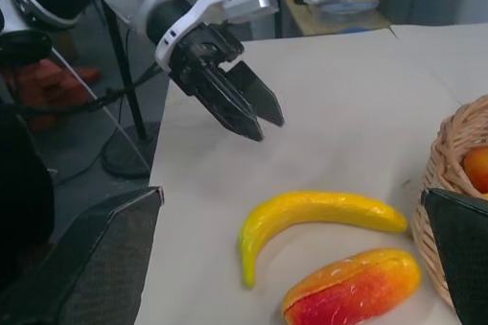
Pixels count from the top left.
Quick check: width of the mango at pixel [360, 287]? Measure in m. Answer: The real width of the mango at pixel [360, 287] is roughly 0.042 metres.
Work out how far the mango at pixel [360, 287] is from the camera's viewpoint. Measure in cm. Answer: The mango at pixel [360, 287] is at a depth of 25.2 centimetres.
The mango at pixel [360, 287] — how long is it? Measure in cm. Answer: A ruler laid along the mango at pixel [360, 287] would read about 10.4 centimetres.
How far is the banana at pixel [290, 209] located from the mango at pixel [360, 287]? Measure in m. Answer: The straight-line distance between the banana at pixel [290, 209] and the mango at pixel [360, 287] is 0.094 metres.
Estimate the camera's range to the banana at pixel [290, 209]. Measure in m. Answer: The z-distance from the camera to the banana at pixel [290, 209] is 0.324 metres.
